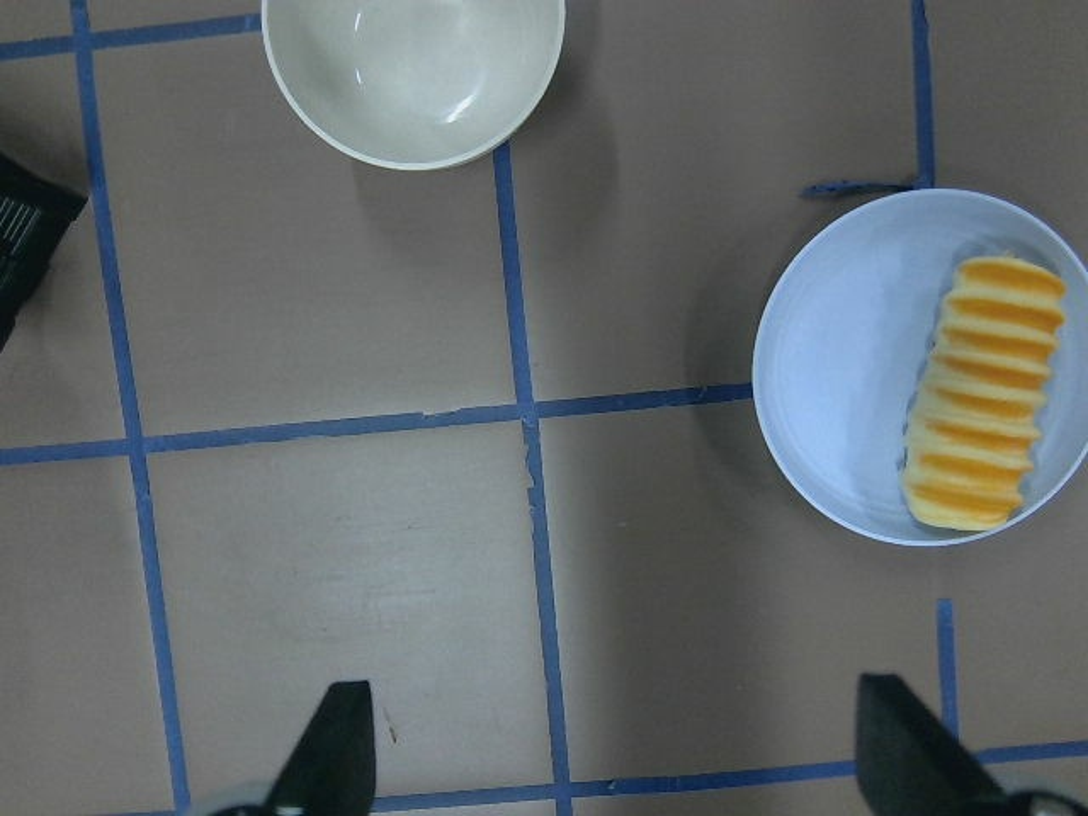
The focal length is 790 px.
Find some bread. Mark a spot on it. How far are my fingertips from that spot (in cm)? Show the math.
Where the fingertips would meet: pixel (609, 693), depth ~ 16.0 cm
Bread: pixel (986, 417), depth ~ 43.5 cm
Forward = object depth - fingertip depth = 43.5 - 16.0 = 27.5 cm
Right of the fingertips ~ 22.9 cm
Down from the fingertips ~ -5.3 cm
Total distance = sqrt(forward**2 + right**2 + down**2) = sqrt(27.5**2 + 22.9**2 + (-5.3)**2) = 36.2 cm
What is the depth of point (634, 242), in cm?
46.6
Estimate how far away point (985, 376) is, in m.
0.436
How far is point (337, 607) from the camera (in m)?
0.489
